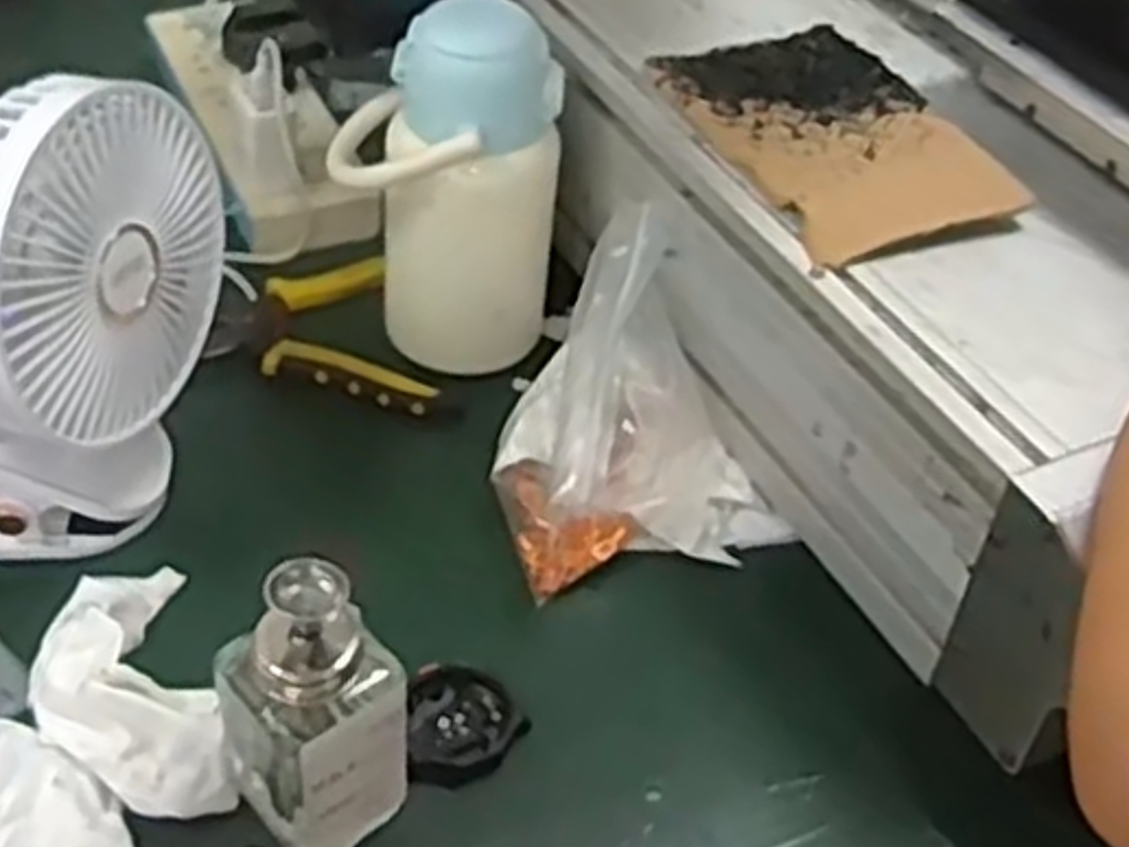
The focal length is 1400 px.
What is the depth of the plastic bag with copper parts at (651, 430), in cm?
63.4
